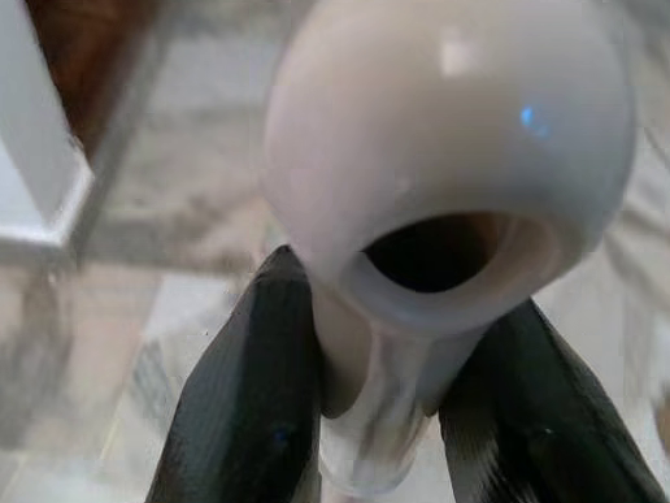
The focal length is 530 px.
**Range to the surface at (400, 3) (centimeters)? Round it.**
6

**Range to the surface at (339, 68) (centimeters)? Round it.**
6

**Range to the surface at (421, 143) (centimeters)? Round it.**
6

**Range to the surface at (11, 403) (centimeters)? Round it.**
79

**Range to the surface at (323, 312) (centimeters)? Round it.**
6

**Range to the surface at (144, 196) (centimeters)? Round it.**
99

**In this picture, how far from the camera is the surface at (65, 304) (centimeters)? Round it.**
87

